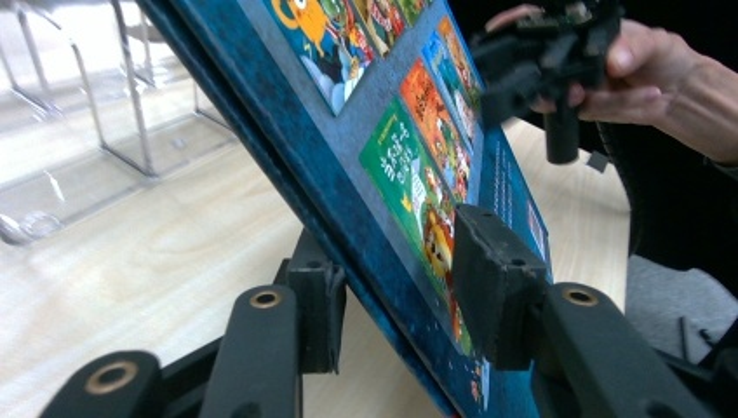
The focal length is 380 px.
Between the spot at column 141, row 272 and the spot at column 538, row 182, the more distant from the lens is the spot at column 538, row 182.
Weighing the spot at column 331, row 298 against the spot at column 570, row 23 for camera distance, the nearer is the spot at column 331, row 298.
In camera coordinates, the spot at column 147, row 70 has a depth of 34.4cm.
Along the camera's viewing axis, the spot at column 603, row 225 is 34.9cm out.
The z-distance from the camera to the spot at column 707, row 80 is 26.4cm.
